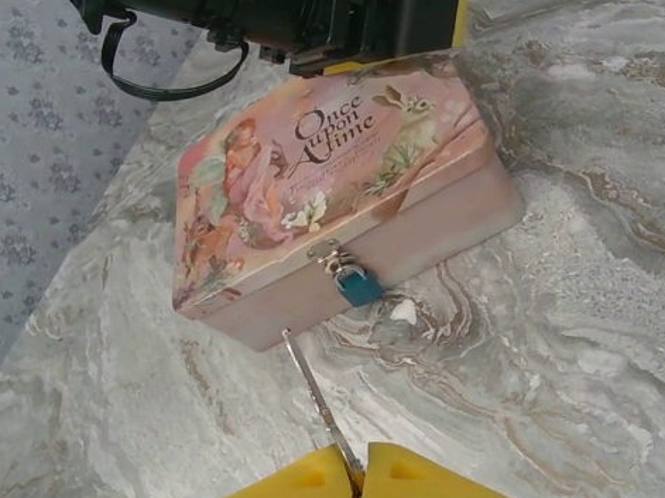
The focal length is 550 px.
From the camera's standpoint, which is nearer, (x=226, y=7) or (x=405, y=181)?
(x=226, y=7)

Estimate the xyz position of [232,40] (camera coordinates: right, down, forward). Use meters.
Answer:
(-0.053, -0.111, 0.298)

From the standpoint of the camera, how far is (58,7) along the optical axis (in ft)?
2.476

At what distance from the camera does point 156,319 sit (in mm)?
547

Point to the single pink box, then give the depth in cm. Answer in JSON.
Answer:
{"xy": [319, 198], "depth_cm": 36.6}

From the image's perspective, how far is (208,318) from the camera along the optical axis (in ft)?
1.273

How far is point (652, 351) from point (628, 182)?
0.113 metres

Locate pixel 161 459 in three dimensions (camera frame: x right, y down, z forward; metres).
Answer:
(-0.140, 0.172, 0.448)

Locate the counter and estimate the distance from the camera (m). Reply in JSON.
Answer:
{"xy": [630, 282], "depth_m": 0.310}

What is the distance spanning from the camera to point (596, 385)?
29.3 centimetres

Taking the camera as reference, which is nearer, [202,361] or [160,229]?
[202,361]

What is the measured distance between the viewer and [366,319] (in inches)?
15.84

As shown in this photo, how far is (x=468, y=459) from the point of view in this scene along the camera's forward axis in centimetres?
31.2

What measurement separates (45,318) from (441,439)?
54.2 cm

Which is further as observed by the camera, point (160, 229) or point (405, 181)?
point (160, 229)

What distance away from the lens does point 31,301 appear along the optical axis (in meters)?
0.768

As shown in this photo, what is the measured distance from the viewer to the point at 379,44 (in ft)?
0.949

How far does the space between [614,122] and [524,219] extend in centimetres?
9.0

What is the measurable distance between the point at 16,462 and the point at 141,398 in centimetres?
18.1
